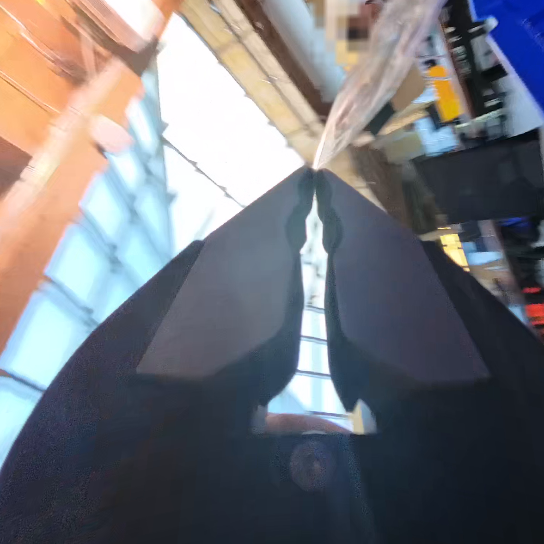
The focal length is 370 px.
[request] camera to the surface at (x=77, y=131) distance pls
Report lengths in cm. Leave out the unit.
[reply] 244.9
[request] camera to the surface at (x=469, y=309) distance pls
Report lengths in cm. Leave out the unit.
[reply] 7.5
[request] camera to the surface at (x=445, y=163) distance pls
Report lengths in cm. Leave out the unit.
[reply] 116.3
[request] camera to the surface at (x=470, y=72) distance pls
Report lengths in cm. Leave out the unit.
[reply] 171.0
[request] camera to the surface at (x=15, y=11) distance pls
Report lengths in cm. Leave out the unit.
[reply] 278.2
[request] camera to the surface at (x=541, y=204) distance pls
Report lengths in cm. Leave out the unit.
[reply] 122.5
